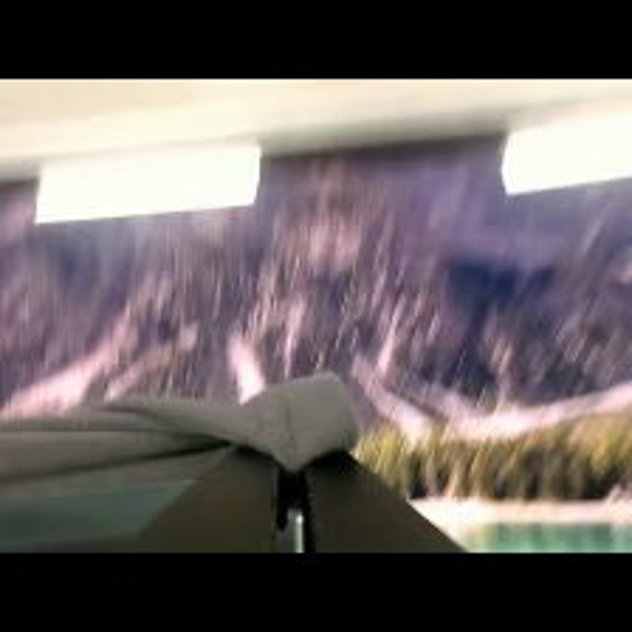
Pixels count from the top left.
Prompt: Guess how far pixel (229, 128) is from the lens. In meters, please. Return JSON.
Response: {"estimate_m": 0.962}

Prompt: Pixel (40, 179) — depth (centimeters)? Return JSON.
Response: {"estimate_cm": 99.2}

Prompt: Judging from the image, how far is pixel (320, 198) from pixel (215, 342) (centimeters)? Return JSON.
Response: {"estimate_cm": 27.6}

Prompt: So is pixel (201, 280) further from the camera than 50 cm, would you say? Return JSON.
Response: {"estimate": true}

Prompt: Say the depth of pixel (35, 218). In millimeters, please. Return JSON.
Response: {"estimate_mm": 951}

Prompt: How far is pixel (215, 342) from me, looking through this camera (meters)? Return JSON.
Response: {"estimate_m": 0.798}

